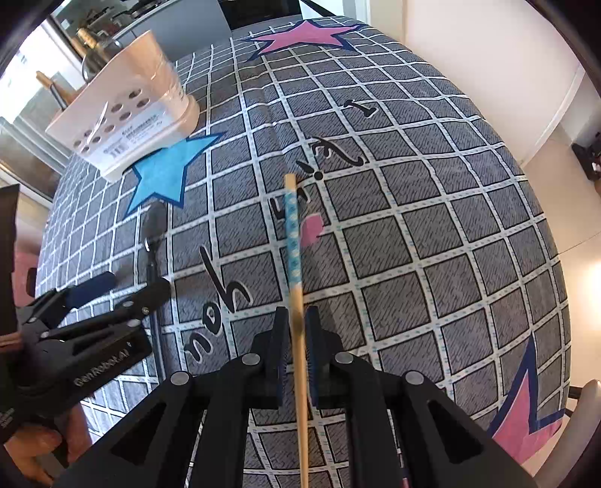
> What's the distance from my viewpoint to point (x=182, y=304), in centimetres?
15.2 centimetres.
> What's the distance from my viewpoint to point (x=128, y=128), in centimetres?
16.6 centimetres.
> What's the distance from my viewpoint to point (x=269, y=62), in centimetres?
23.2 centimetres.
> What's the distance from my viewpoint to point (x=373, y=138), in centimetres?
16.1 centimetres.
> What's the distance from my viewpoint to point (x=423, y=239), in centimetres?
13.3 centimetres.
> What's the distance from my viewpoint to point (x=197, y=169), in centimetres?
18.8 centimetres.
